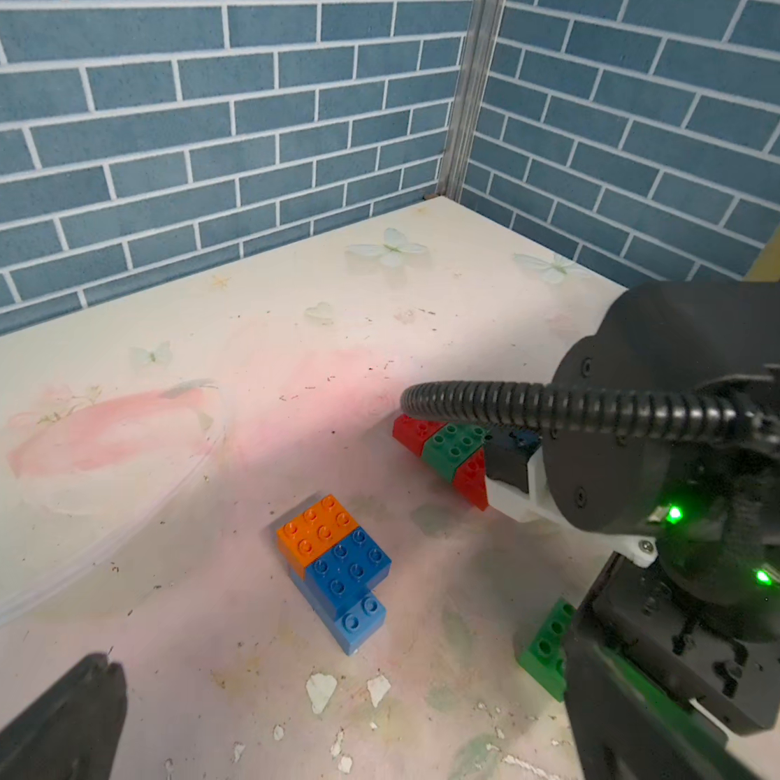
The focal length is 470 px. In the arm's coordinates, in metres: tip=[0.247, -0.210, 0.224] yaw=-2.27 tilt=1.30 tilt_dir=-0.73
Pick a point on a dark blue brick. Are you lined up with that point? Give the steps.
Dark blue brick: pixel (353, 565)
Spot straight below the gripper: below the image
Error right in the image ≈ 0.021 m
Error up in the image ≈ 0.112 m
Image right, in the arm's axes = (cos(yaw), sin(yaw)) = (cos(-2.27), sin(-2.27)) = (-0.644, -0.765)
Image up, in the arm's axes = (-sin(yaw), cos(yaw)) = (0.765, -0.644)
Move = error right · image right + error up · image up = 0.021 · (-0.644, -0.765) + 0.112 · (0.765, -0.644) = (0.072, -0.088) m
Target = tip + move = (0.247, -0.210) + (0.072, -0.088) = (0.319, -0.298) m
Length of the move = √(0.072² + (-0.088)²) = 0.114 m
Lined up (within 0.02 m)? 0.114 ≥ 0.02, so no
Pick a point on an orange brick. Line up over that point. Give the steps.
Orange brick: pixel (316, 529)
Spot straight below the gripper: below the image
Error right in the image ≈ -0.002 m
Error up in the image ≈ 0.136 m
Image right, in the arm's axes = (cos(yaw), sin(yaw)) = (cos(-2.27), sin(-2.27)) = (-0.644, -0.765)
Image up, in the arm's axes = (-sin(yaw), cos(yaw)) = (0.765, -0.644)
Move = error right · image right + error up · image up = -0.002 · (-0.644, -0.765) + 0.136 · (0.765, -0.644) = (0.105, -0.086) m
Target = tip + move = (0.247, -0.210) + (0.105, -0.086) = (0.352, -0.296) m
Length of the move = √(0.105² + (-0.086)²) = 0.136 m
Lined up already (within 0.02 m)? 0.136 ≥ 0.02, so no
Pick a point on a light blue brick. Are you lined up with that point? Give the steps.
Light blue brick: pixel (358, 627)
Spot straight below the gripper: below the image
Error right in the image ≈ 0.025 m
Error up in the image ≈ 0.081 m
Image right, in the arm's axes = (cos(yaw), sin(yaw)) = (cos(-2.27), sin(-2.27)) = (-0.644, -0.765)
Image up, in the arm's axes = (-sin(yaw), cos(yaw)) = (0.765, -0.644)
Move = error right · image right + error up · image up = 0.025 · (-0.644, -0.765) + 0.081 · (0.765, -0.644) = (0.046, -0.071) m
Target = tip + move = (0.247, -0.210) + (0.046, -0.071) = (0.293, -0.281) m
Length of the move = √(0.046² + (-0.071)²) = 0.085 m
Lined up (within 0.02 m)? 0.085 ≥ 0.02, so no
